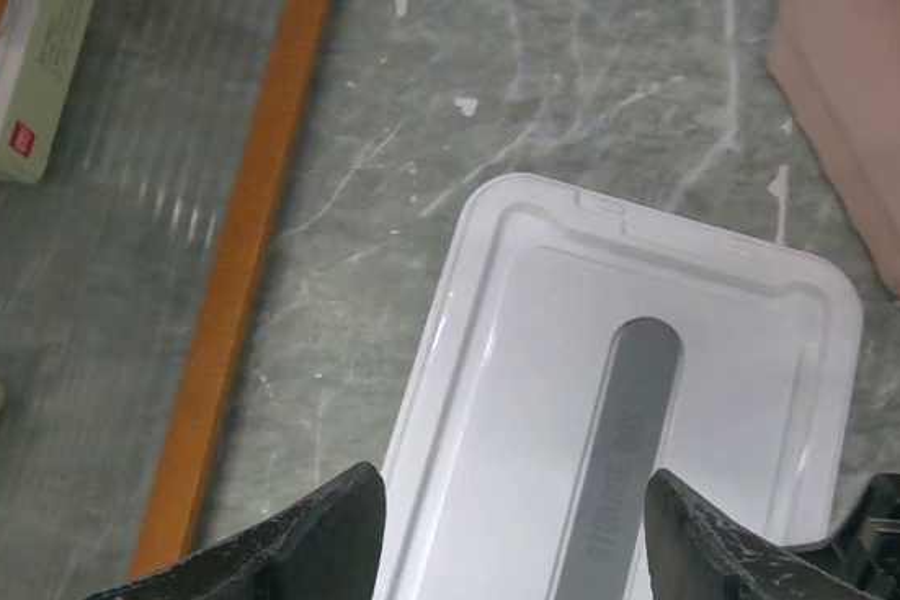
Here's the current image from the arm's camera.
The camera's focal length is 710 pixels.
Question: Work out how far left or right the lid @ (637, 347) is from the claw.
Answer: From here, 5.4cm to the right.

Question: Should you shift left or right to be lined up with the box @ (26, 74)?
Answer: Confirmed: left.

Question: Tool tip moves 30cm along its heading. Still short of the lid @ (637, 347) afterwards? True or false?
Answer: false

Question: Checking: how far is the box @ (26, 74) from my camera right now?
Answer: Estimated at 31.5cm.

